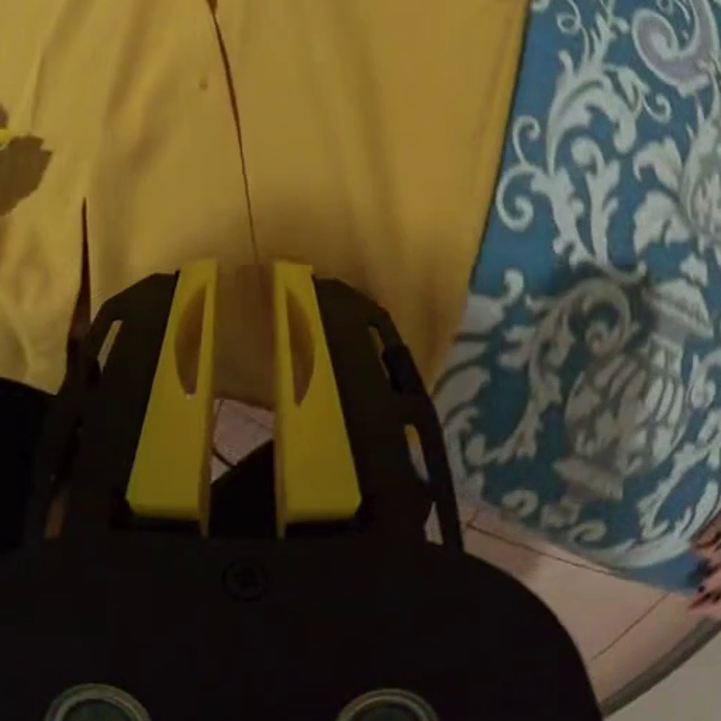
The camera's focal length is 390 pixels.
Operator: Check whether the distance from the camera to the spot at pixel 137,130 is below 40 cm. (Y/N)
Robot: Y
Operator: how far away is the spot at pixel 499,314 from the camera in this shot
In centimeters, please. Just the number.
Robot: 23.9
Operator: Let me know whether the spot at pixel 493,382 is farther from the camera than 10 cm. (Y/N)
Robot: Y
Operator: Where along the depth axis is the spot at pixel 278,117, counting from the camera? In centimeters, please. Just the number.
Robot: 22.6
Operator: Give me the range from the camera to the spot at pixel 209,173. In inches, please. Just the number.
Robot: 9.7
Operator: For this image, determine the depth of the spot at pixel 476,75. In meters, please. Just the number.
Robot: 0.193
